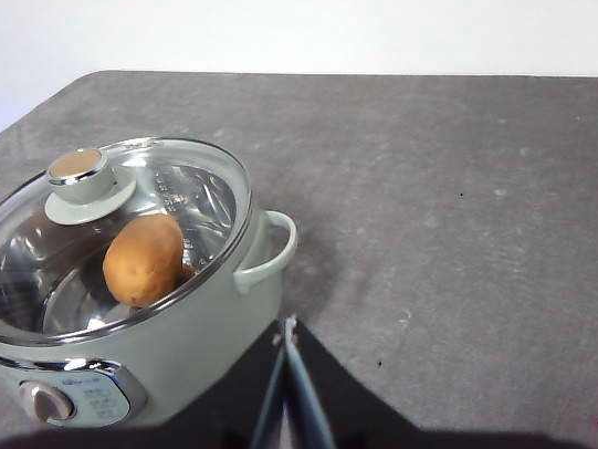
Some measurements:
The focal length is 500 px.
which is deeper the surface at 320,155 or the surface at 121,282
Answer: the surface at 320,155
Estimate the camera's range to the surface at 387,134. [mm] A rough figure will do.
Answer: 680 mm
Along the viewing direction, how far away is the surface at 11,314, in mm? A rough figure will do.
Answer: 395 mm
If I drew a straight line from the surface at 121,282 to the surface at 320,155, how long would it be, in mm? A rough figure will do.
Answer: 343 mm
how far behind the surface at 30,270, depth-wise, is the surface at 457,22, in mm? A rough figure will do.
Answer: 296 mm
Tell me the distance between the camera and the surface at 588,0. [mm] A rough figure will do.
Answer: 660 mm
Can you measure the surface at 457,22 to the surface at 11,314, in mm? A rough figure will do.
Answer: 681 mm
